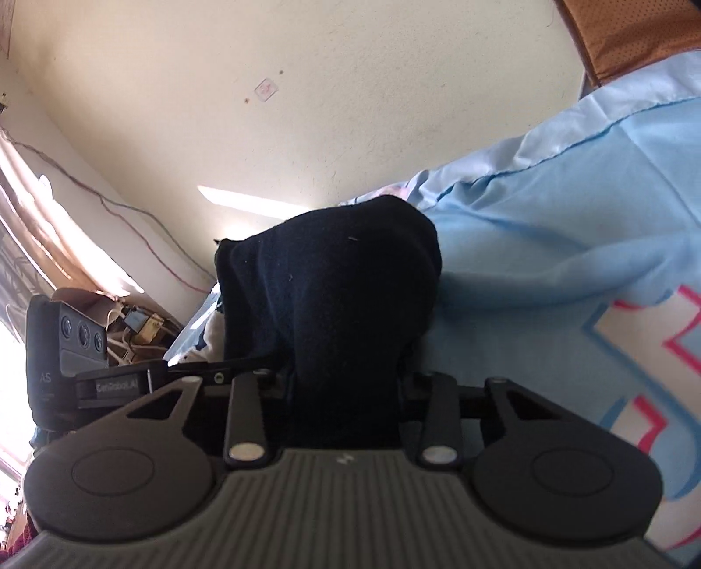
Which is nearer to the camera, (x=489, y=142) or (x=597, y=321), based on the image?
(x=597, y=321)

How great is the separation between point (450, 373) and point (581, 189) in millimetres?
155

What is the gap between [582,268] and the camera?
122 mm

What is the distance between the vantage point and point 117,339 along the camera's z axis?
71.1cm

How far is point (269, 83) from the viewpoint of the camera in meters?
0.370

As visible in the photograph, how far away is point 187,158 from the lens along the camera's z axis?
1.738 ft

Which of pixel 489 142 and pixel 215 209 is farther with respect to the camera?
pixel 215 209

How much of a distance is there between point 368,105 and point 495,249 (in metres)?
0.260

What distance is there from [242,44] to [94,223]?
0.608 meters

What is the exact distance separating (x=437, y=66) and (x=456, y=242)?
213 mm

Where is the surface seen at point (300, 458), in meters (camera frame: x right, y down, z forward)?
(-0.008, 0.034, 0.055)

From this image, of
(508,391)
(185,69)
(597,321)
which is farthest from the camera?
(185,69)

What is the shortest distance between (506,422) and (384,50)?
0.368 m

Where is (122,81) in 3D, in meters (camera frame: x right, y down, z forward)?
(-0.410, -0.374, 0.420)

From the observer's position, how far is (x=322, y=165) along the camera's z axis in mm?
450

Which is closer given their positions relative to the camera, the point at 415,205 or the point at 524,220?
the point at 524,220

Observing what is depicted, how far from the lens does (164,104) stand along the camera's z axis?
44.3cm

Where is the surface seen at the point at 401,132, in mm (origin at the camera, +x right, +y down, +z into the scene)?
(74, -183, 367)

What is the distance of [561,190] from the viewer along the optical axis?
185 mm

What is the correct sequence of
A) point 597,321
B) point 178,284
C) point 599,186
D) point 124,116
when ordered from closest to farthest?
point 597,321, point 599,186, point 124,116, point 178,284

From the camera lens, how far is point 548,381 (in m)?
0.112

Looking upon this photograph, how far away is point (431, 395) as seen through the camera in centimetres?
8.1

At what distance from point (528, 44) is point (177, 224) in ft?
2.515
